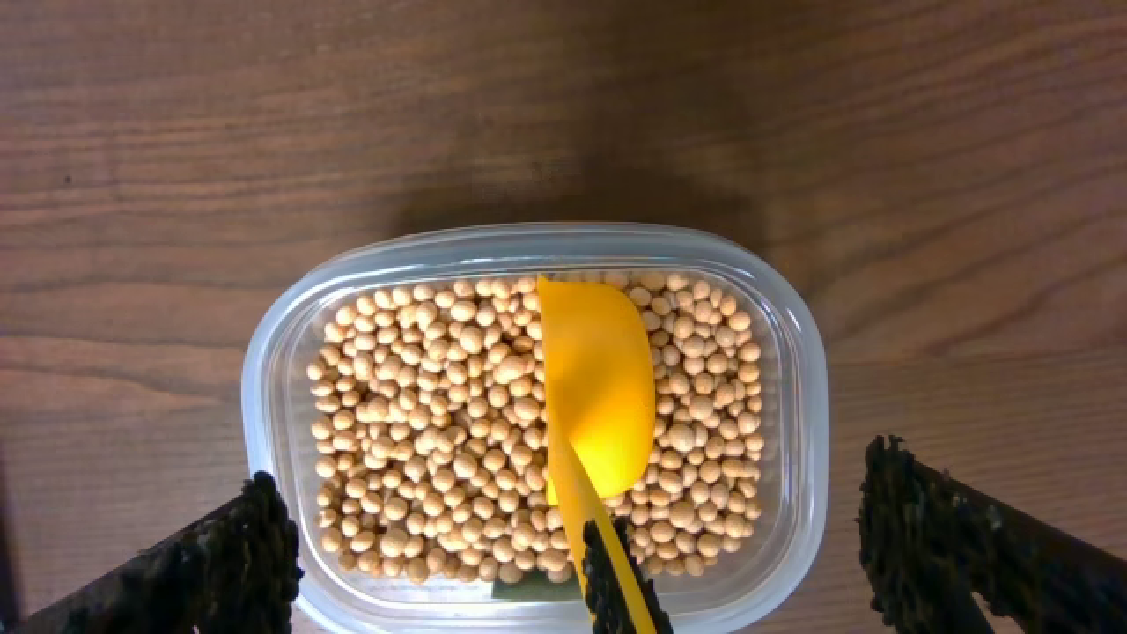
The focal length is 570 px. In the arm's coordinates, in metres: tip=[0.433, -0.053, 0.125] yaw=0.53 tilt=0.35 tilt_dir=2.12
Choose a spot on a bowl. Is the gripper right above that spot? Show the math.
Bowl: at (717, 601)
Where the gripper would land: (560, 441)
Offset right in the picture ≈ 0.046 m
Offset up in the picture ≈ -0.054 m
Picture right, in the arm's axes = (cos(yaw), sin(yaw)) = (cos(0.53), sin(0.53)) = (0.863, 0.506)
Picture up, in the arm's axes = (-sin(yaw), cos(yaw)) = (-0.506, 0.863)
Move = offset right × picture right + offset up × picture up = 0.046 × (0.863, 0.506) + (-0.054) × (-0.506, 0.863) = (0.067, -0.023) m
Goal = tip + move = (0.433, -0.053) + (0.067, -0.023) = (0.500, -0.076) m
Length of the move = √(0.067² + (-0.023)²) = 0.071 m
Lined up (within 0.02 m)? 0.071 ≥ 0.02, so no
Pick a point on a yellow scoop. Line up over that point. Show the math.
Yellow scoop: at (596, 342)
Where the gripper would land: (560, 441)
Offset right in the picture ≈ 0.009 m
Offset up in the picture ≈ 0.024 m
Picture right, in the arm's axes = (cos(yaw), sin(yaw)) = (cos(0.53), sin(0.53)) = (0.863, 0.506)
Picture up, in the arm's axes = (-sin(yaw), cos(yaw)) = (-0.506, 0.863)
Move = offset right × picture right + offset up × picture up = 0.009 × (0.863, 0.506) + 0.024 × (-0.506, 0.863) = (-0.004, 0.025) m
Goal = tip + move = (0.433, -0.053) + (-0.004, 0.025) = (0.429, -0.028) m
Length of the move = √((-0.004)² + 0.025²) = 0.025 m
Lined up before the move (within 0.02 m)? 0.025 ≥ 0.02, so no
